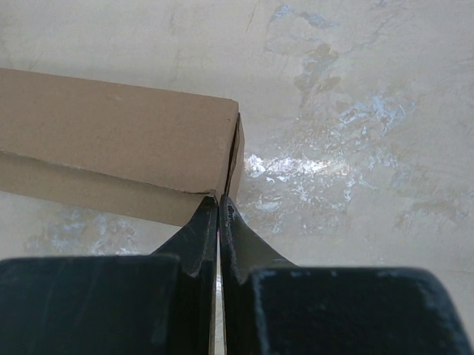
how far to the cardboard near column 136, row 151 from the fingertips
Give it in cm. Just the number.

4.4

